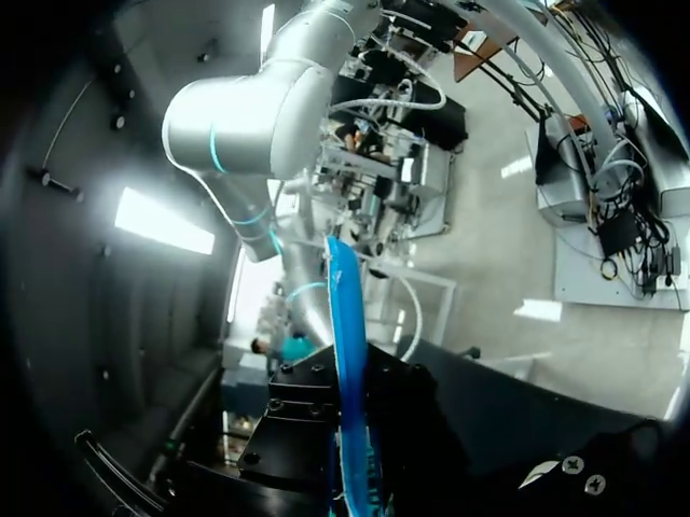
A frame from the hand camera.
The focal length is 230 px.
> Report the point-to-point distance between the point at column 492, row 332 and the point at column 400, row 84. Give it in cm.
roughly 206 cm
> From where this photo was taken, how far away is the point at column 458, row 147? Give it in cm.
roughly 165 cm
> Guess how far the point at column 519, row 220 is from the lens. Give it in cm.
roughly 102 cm
